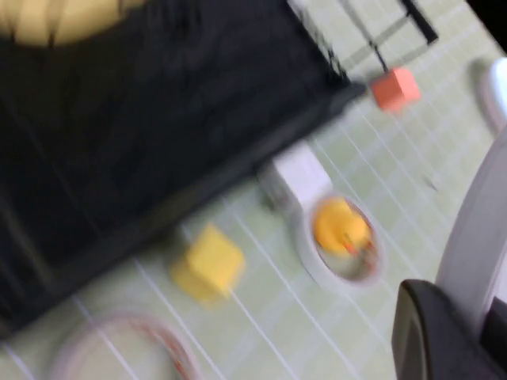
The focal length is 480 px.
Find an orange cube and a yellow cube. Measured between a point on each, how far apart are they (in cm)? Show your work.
Orange cube: pixel (394, 90), depth ≈ 59.4 cm
Yellow cube: pixel (208, 269), depth ≈ 34.8 cm
Gap in the image plane ≈ 27.8 cm
Depth gap = 59.4 - 34.8 = 24.6 cm
Distance = √(gap in the image plane² + depth gap²) = √(27.8² + 24.6²) = 37.1 cm
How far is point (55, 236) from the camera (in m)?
0.318
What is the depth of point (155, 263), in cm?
37.0
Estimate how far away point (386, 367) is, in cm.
43.7
